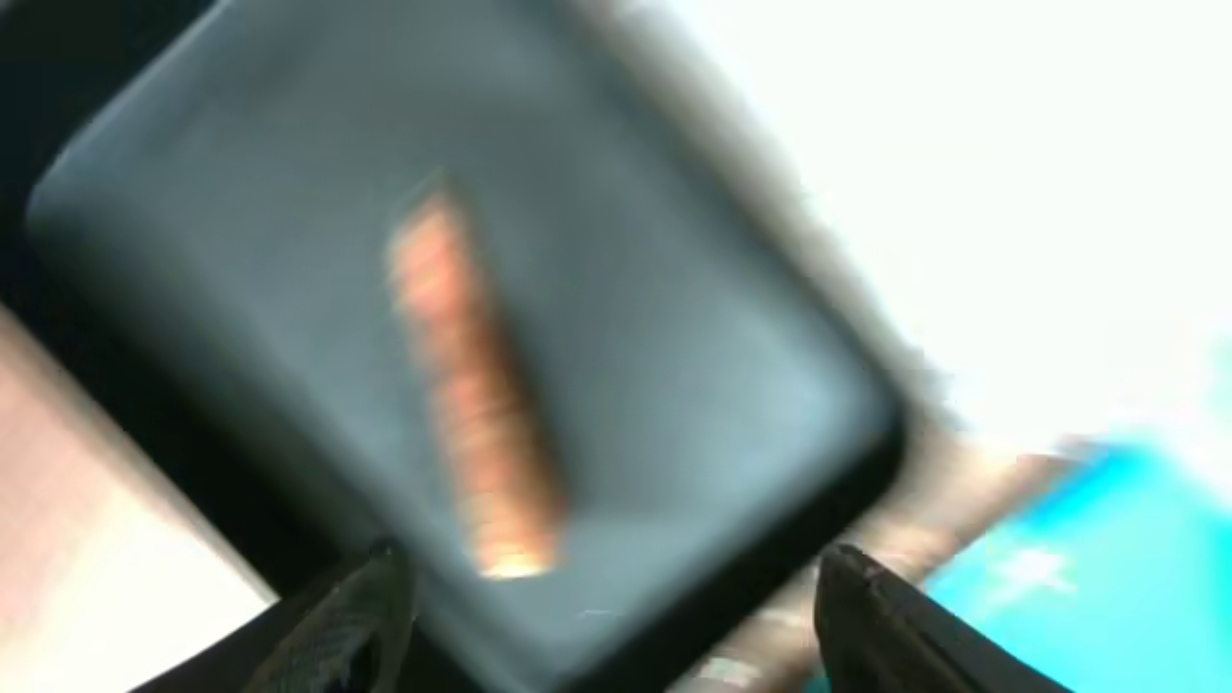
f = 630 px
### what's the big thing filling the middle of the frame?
It looks like a dark rectangular tray or shallow pan with rounded corners.

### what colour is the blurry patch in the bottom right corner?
It's bright turquoise blue.

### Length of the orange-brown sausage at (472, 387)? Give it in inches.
5.1 inches.

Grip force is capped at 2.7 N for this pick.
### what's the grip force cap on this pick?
The grip force cap is 2.7 N.

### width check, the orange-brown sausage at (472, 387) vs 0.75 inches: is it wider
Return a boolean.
True

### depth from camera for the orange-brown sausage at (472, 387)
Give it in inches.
7.8 inches.

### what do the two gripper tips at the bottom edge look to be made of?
Black plastic or rubber, by the look of it

